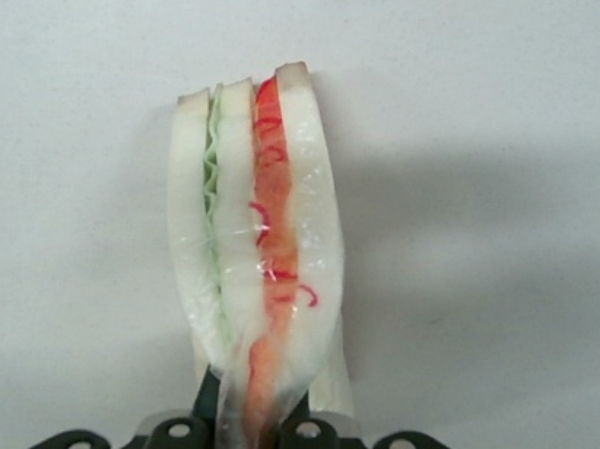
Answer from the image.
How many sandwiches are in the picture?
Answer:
There is one sandwich.
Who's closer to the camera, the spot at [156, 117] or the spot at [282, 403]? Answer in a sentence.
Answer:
Of the spot at [282, 403] and the spot at [156, 117], the one nearer the lens is the spot at [282, 403].
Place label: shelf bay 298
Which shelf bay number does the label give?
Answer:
Bay 298
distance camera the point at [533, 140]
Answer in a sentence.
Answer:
In camera coordinates, the point at [533, 140] has a depth of 217 mm.
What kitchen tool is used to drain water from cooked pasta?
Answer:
A colander
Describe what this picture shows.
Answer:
A black gripper is holding a wrapped sandwich, with white bread and green and orange-red fillings, over a plain pale surface.
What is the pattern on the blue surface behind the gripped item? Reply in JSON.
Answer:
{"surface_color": "pale grey or off-white", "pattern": "none, it looks plain", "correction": "the surface is not blue"}
